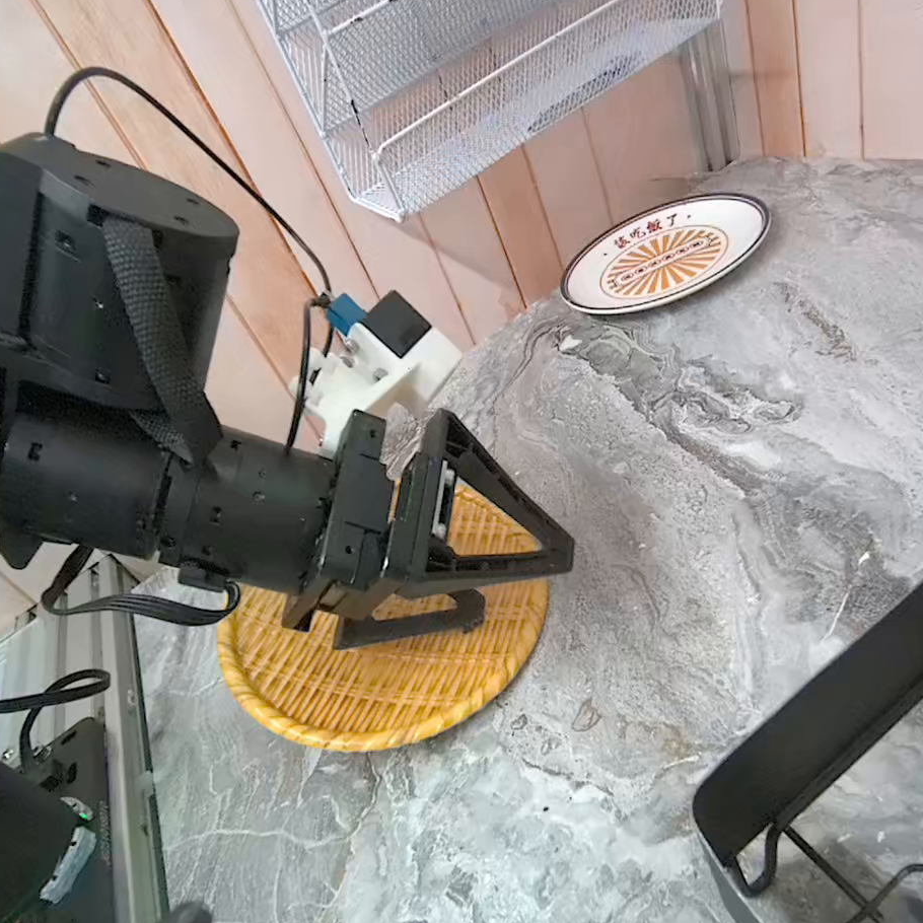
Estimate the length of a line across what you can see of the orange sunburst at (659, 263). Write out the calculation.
Actual size ~ 11.0 cm
Edges: (607, 290), (723, 232)
Size in pixels = sqrt((723 - 607)**2 + (290 - 232)**2) = 130 px
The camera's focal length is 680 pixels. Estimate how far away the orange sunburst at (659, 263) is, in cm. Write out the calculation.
Distance from the camera = focal length * actual size / size in pixels = 680 * 11.0 / 130 = 57.5 cm
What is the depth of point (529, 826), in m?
0.286
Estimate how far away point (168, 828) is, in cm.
36.2
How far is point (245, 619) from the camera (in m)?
0.390
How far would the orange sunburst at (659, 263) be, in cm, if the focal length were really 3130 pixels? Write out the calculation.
Distance from the camera = focal length * actual size / size in pixels = 3130 * 11.0 / 130 = 264.8 cm
